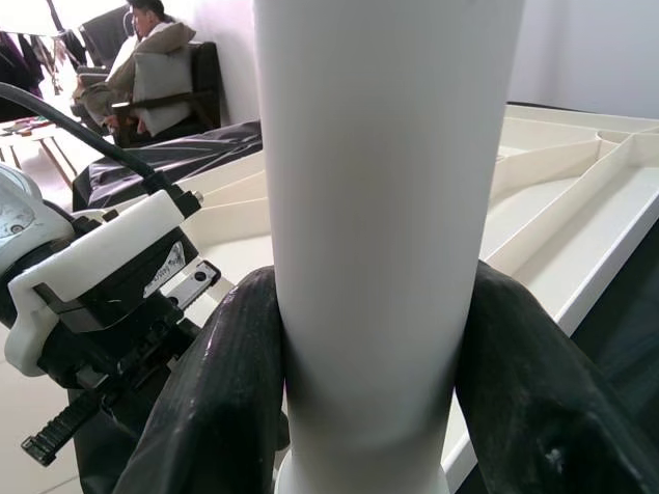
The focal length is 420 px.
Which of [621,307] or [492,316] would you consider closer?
[492,316]

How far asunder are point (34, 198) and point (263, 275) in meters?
0.169

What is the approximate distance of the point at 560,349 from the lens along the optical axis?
0.197 feet

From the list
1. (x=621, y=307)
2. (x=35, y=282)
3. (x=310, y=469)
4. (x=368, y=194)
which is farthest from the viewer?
(x=621, y=307)

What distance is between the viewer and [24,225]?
0.590 ft

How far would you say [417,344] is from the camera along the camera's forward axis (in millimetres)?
66

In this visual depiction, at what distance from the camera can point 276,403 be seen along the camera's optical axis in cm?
6.9

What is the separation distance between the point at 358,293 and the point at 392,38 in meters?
0.035

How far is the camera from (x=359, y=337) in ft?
0.213

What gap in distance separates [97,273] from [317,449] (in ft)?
0.298

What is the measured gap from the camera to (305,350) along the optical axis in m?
0.071

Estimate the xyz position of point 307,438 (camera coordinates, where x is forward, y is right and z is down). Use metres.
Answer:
(0.082, -0.004, 0.037)

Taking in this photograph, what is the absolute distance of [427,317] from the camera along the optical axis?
65mm

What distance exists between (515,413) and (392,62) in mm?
51

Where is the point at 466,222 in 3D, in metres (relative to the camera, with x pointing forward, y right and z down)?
(0.062, 0.020, -0.004)

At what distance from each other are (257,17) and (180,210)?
0.367ft

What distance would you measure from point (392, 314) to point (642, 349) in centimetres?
24.9

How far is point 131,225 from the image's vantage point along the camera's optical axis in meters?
0.137

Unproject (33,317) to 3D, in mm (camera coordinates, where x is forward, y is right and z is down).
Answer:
(153, -109, 26)

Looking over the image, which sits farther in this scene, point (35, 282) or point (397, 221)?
point (35, 282)

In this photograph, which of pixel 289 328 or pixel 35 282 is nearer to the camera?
pixel 289 328

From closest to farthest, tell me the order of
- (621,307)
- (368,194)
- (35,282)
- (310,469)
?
1. (368,194)
2. (310,469)
3. (35,282)
4. (621,307)

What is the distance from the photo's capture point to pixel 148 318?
173 mm
